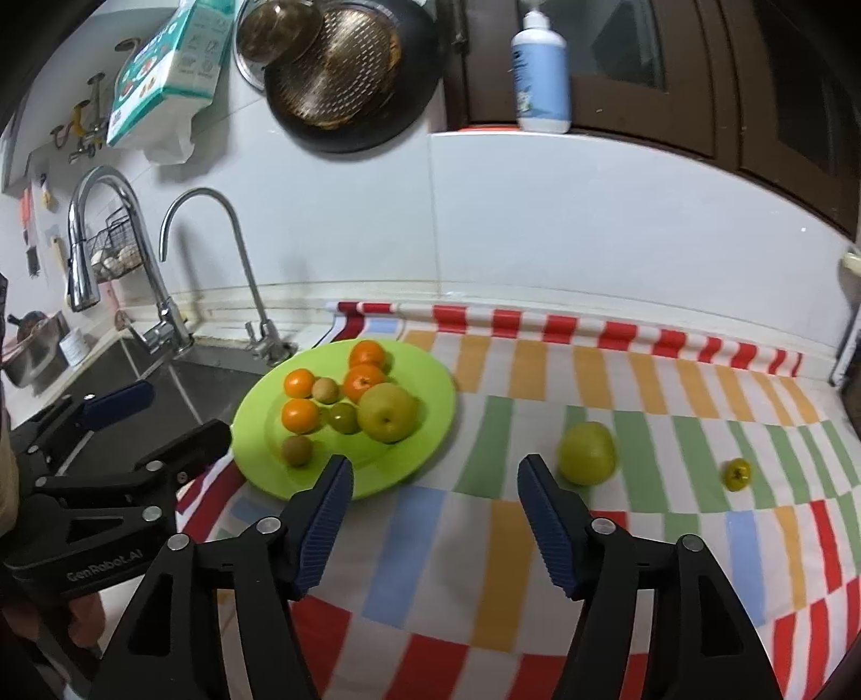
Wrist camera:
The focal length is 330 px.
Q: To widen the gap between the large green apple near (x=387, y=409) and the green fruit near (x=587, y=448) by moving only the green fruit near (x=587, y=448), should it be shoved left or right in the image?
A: right
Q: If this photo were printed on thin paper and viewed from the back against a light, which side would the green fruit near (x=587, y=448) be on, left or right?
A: left
